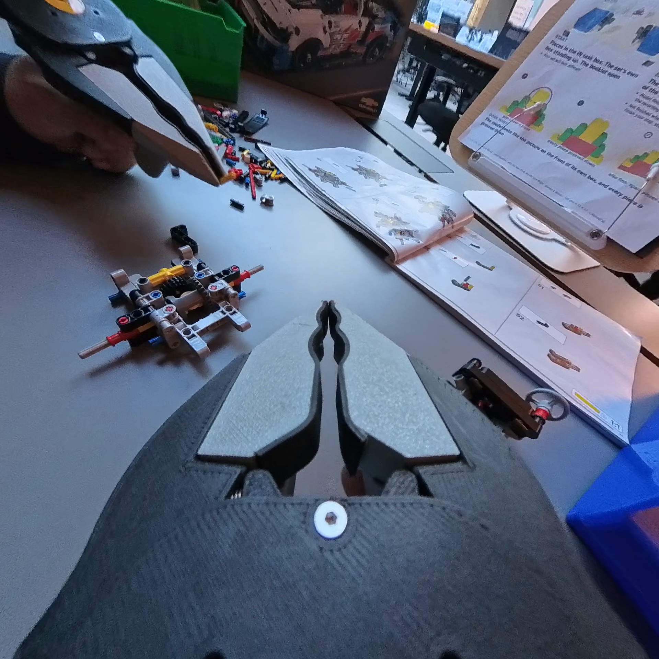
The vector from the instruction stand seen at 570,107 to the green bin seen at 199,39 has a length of 21.0 inches.
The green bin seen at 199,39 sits 16.5 inches from the camera.
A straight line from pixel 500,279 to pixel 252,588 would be 15.4 inches long.
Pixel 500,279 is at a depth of 13.6 inches.
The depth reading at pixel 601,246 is 13.3 inches.
